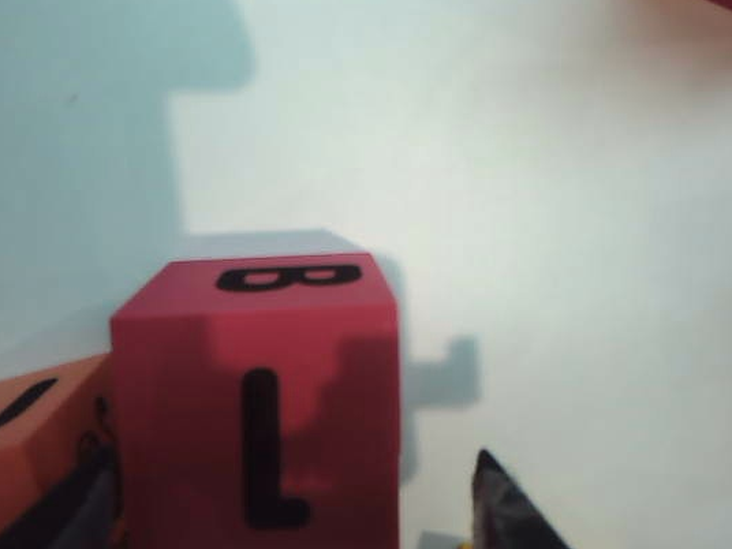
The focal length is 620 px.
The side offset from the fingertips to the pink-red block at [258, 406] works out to 0.8 cm to the left.
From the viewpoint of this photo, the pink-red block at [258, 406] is 11.0 cm away.
